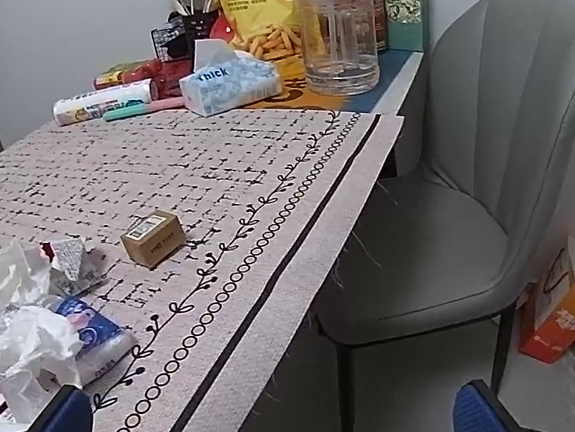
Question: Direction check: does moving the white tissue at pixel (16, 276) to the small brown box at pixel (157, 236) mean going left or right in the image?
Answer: Right.

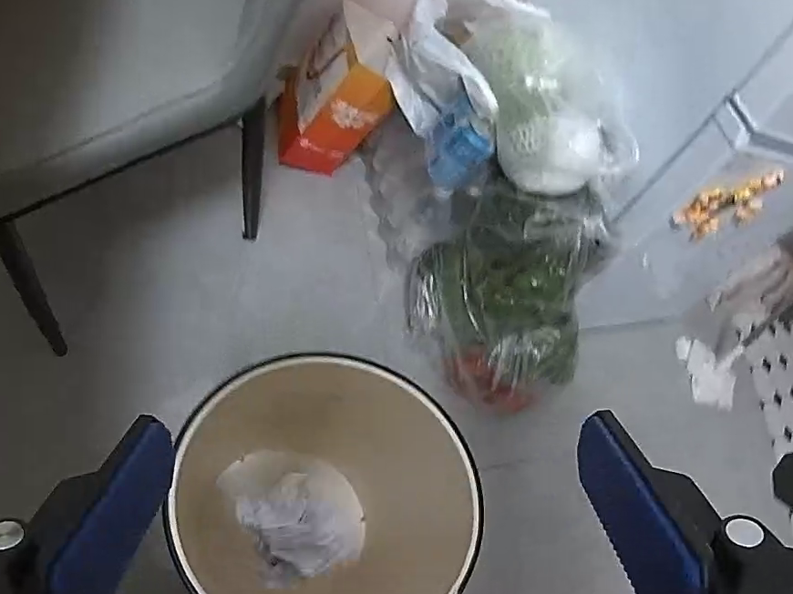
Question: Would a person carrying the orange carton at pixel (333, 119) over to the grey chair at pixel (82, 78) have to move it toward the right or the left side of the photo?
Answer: Left.

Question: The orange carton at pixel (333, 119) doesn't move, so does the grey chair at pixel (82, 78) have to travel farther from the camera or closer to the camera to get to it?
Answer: Farther.

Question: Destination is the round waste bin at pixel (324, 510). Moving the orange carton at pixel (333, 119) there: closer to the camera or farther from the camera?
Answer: Closer.

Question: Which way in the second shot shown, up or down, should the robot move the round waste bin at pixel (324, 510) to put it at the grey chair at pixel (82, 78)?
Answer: Up.

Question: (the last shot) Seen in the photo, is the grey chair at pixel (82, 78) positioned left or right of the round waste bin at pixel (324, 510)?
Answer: Left.

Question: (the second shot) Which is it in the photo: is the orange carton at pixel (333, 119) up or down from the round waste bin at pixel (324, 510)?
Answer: Up.

